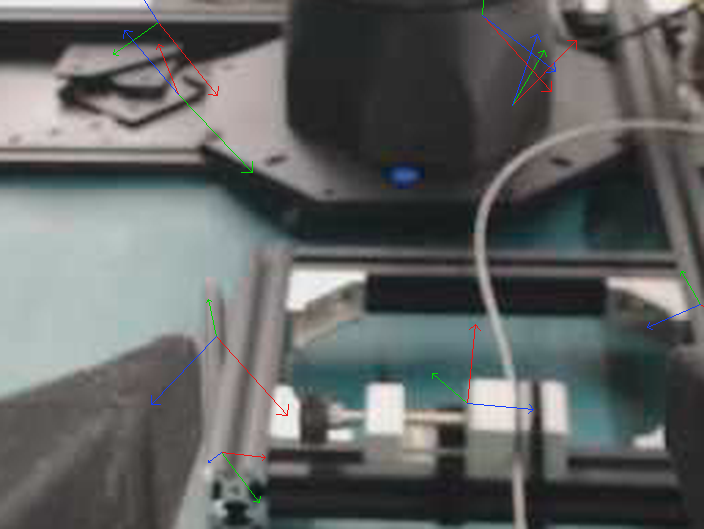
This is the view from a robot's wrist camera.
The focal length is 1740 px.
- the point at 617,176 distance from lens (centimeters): 81
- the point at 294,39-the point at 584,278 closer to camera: point at 584,278
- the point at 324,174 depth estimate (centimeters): 78
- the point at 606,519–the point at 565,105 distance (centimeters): 31
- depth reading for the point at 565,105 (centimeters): 84
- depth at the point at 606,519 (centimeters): 57
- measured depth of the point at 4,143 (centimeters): 83
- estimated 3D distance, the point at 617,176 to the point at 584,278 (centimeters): 13
